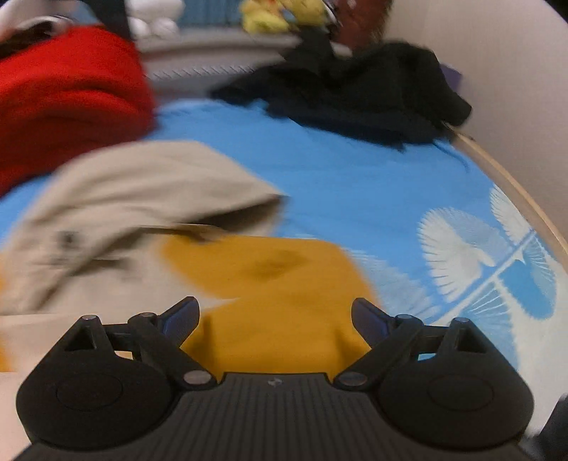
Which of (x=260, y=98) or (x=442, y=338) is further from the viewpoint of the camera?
(x=260, y=98)

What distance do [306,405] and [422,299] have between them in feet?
0.98

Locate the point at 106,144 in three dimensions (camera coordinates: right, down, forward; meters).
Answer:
(-0.294, -0.160, 0.359)

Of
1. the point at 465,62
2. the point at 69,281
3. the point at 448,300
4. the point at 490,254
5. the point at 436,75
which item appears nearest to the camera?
the point at 69,281

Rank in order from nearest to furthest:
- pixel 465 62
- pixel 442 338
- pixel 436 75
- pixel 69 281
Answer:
pixel 442 338
pixel 69 281
pixel 436 75
pixel 465 62

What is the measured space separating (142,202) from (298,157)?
0.993ft

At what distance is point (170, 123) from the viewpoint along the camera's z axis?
0.49m

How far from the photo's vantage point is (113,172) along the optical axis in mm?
224

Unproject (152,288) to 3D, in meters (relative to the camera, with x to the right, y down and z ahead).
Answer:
(-0.109, 0.044, 0.207)

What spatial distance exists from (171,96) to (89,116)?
34.9 centimetres

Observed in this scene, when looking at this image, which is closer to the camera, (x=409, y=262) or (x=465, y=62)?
(x=409, y=262)

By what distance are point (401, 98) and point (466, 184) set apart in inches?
9.96

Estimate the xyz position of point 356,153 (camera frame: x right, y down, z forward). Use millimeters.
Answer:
(158, -170, 498)

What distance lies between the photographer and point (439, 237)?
1.209 ft

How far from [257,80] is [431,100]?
453 millimetres

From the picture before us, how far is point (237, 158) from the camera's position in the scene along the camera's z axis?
1.412 ft

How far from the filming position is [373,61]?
515 millimetres

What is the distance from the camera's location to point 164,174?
24.3cm

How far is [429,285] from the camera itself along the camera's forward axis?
1.003 feet

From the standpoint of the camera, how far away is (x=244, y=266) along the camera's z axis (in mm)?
244

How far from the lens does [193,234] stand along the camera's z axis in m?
0.25

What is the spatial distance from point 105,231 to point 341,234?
28.3cm

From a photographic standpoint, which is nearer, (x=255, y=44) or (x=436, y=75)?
(x=436, y=75)
